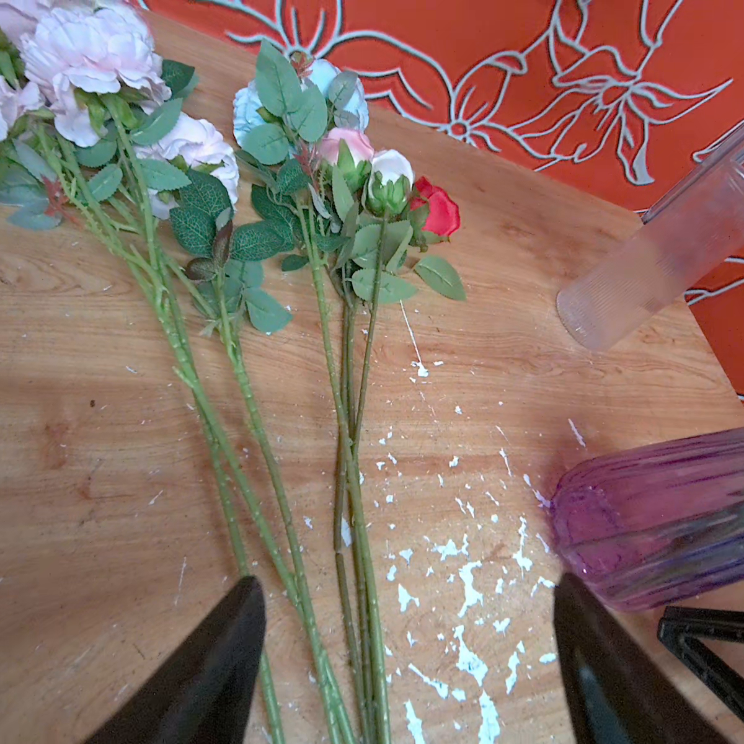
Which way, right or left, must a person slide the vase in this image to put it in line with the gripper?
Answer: Left
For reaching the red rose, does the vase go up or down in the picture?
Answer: Up
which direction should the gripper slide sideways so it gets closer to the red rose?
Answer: Right
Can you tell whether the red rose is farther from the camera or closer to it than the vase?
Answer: Farther
